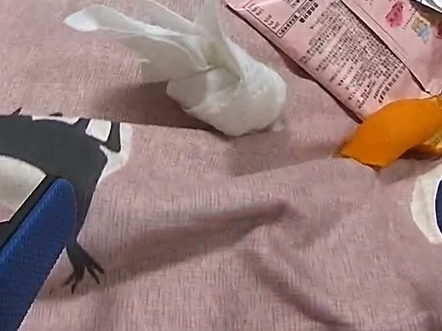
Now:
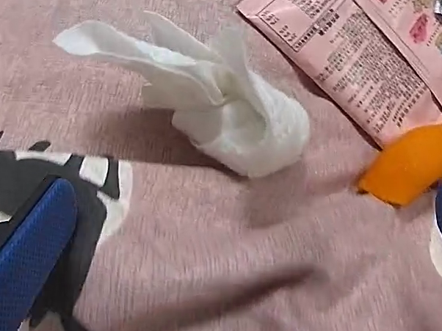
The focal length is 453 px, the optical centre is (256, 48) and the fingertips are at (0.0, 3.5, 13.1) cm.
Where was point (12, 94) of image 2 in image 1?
[29, 77]
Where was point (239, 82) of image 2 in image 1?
[220, 51]
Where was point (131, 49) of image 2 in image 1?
[129, 26]
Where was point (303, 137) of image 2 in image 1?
[280, 99]
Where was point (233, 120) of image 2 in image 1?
[216, 84]
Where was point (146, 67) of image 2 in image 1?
[141, 40]
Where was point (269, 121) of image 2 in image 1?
[245, 79]
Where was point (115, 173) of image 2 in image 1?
[117, 132]
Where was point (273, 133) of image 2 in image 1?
[248, 89]
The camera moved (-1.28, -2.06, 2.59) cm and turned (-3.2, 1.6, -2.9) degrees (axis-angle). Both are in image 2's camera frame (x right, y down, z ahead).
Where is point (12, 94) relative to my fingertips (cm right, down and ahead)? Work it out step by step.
Same point in image 1: (29, 77)
Lens distortion: large, but it mostly cancels out here
Without the rotation = (29, 77) rotated by (3.2, -1.6, 2.9) degrees = (13, 40)
Shift in y = 40 − 94 = -54 px
Pixels from centre = 40 − 48 = -8 px
Depth = (focal length × move down − pixels from centre × move ahead) / shift = (453 × (-2.06) − (-8) × 2.59) / (-54) = (-933.18 − (-20.72)) / (-54) = -912.46 / (-54) = 16.9 cm
Right of the camera ≈ -10.2 cm
Down from the camera ≈ 1.9 cm
From the fingertips = (right, down, depth) − fingertips = (-10.2, 1.9, 16.9) − (0.0, 3.5, 13.1) = (-10.2, -1.6, 3.8) cm
Would the fingertips close on that exact spot? no
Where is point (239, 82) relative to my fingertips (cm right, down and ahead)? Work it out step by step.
Same point in image 1: (220, 51)
Lens distortion: small
Without the rotation = (220, 51) rotated by (3.2, -1.6, 2.9) degrees = (208, 24)
Shift in y = 24 − 82 = -58 px
Pixels from centre = 24 − 48 = -24 px
Depth = (focal length × move down − pixels from centre × move ahead) / shift = (453 × (-2.06) − (-24) × 2.59) / (-58) = (-933.18 − (-62.16)) / (-58) = -871.02 / (-58) = 15.0 cm
Right of the camera = (x − centre x) × depth / focal length = (239 − 256) × 15.0 / 453 = -0.6 cm
Down from the camera = (y − centre y) × depth / focal length = (82 − 48) × 15.0 / 453 = 1.1 cm
From the fingertips = (right, down, depth) − fingertips = (-0.6, 1.1, 15.0) − (0.0, 3.5, 13.1) = (-0.6, -2.4, 1.9) cm
Would the fingertips close on that exact spot? no
